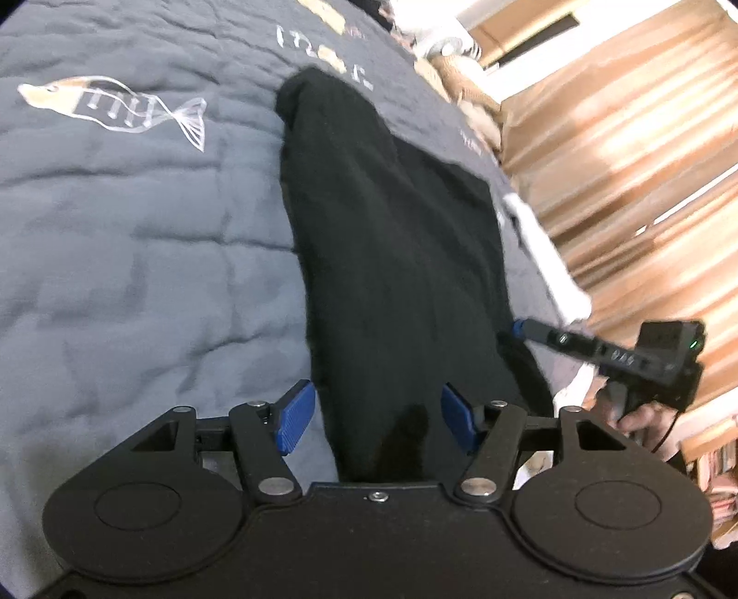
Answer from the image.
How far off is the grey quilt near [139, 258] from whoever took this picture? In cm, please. Roughly 12.3 cm from the viewpoint.
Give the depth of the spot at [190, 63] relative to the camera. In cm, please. Roughly 19.2 cm from the viewpoint.
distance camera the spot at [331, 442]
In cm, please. 15.8 cm.
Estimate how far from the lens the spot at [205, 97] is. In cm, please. Approximately 19.6 cm.
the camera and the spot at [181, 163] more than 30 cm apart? No
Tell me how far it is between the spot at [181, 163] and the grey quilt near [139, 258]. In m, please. About 0.071 m, straight-line.
